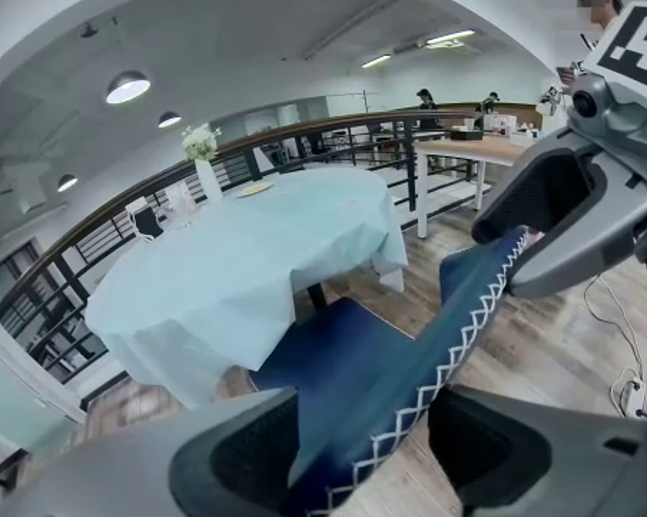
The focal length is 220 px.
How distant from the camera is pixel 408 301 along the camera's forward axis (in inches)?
45.39

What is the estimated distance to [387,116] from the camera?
56.45 inches

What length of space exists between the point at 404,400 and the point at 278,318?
279 mm

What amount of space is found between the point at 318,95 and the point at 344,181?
600.4cm

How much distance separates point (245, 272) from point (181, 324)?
4.76 inches

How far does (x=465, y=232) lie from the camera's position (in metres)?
1.631

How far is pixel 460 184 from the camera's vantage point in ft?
8.160

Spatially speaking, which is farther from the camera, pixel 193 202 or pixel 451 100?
pixel 451 100

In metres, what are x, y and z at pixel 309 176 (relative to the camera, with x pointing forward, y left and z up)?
(0.851, 0.059, 0.322)

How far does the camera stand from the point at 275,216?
515 millimetres

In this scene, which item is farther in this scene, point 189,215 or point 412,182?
point 412,182

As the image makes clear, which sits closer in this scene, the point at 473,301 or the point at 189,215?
the point at 473,301

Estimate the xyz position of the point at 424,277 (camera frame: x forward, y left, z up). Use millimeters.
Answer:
(1290, -648, -112)

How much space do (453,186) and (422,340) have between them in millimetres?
3018

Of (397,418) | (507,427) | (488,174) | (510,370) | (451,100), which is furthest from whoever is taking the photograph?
(451,100)

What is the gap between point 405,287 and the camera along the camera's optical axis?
4.131ft

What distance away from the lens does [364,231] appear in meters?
0.400

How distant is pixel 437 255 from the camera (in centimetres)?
145.4

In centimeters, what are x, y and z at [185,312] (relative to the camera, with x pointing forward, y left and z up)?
(28.8, 20.0, -7.2)

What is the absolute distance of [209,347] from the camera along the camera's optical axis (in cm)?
30.0

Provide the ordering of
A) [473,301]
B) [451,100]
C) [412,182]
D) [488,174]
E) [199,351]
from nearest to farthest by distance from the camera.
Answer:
1. [473,301]
2. [199,351]
3. [412,182]
4. [488,174]
5. [451,100]

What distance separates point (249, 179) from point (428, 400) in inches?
57.71

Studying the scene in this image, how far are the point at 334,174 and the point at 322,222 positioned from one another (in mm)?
466
